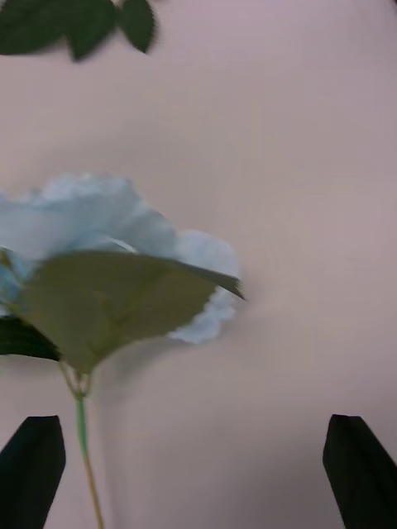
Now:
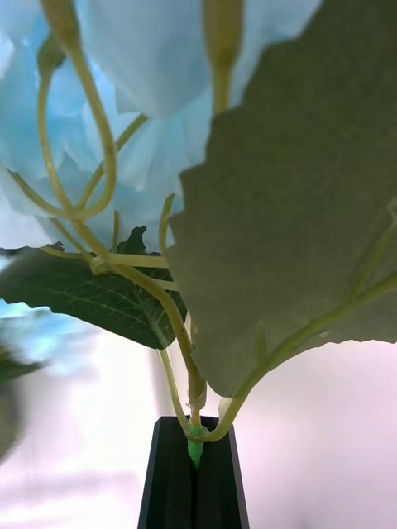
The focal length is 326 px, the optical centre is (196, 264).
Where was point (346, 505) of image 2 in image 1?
out of view
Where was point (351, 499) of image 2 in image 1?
out of view
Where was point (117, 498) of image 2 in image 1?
out of view
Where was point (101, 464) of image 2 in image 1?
out of view
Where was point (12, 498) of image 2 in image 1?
out of view
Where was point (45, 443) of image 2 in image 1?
out of view
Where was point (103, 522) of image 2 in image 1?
out of view
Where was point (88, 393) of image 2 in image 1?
out of view
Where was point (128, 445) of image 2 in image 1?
out of view
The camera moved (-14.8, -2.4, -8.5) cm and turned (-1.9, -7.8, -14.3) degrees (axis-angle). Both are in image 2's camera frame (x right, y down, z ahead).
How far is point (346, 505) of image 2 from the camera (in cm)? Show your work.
Match in image 1: out of view, so can't triangulate
Depth: about 28.5 cm
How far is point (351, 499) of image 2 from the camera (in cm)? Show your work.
Match in image 1: out of view, so can't triangulate
Depth: about 28.5 cm
